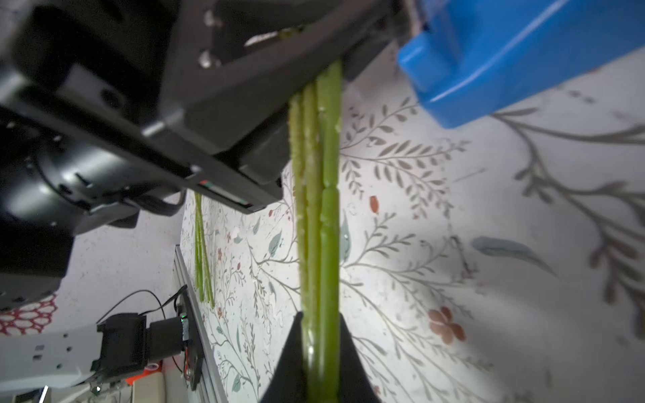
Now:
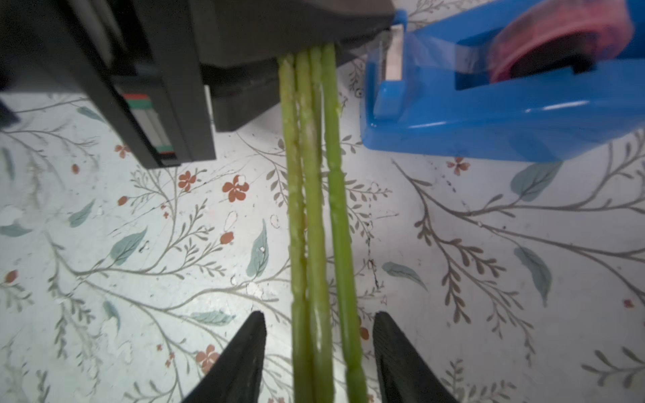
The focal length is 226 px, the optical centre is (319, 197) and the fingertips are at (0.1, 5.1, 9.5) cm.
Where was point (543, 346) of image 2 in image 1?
out of view
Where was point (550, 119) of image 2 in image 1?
out of view
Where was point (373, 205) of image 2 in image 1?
[447, 167]
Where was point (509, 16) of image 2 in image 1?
out of view
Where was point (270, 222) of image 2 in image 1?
[349, 210]
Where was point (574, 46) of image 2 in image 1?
out of view
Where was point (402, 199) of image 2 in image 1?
[488, 147]
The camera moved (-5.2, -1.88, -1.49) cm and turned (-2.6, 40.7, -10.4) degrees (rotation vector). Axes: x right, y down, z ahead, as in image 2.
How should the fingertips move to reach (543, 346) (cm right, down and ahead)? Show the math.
Match in image 1: out of view, so can't triangulate
Estimated depth ≈ 11.1 cm
Right of the camera ≈ 11.0 cm
Down from the camera ≈ 6.9 cm
Offset = (right, down, depth) - fingertips = (11.0, 6.9, 11.1) - (0.1, 5.1, 9.5) = (10.9, 1.8, 1.6) cm
Would the fingertips close on that exact spot? no
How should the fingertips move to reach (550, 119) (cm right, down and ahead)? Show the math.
Match in image 1: out of view, so can't triangulate
Estimated depth ≈ 8.6 cm
Right of the camera ≈ 8.9 cm
Down from the camera ≈ -2.8 cm
Offset = (right, down, depth) - fingertips = (8.9, -2.8, 8.6) - (0.1, 5.1, 9.5) = (8.8, -7.9, -0.9) cm
Would the fingertips close on that exact spot? no
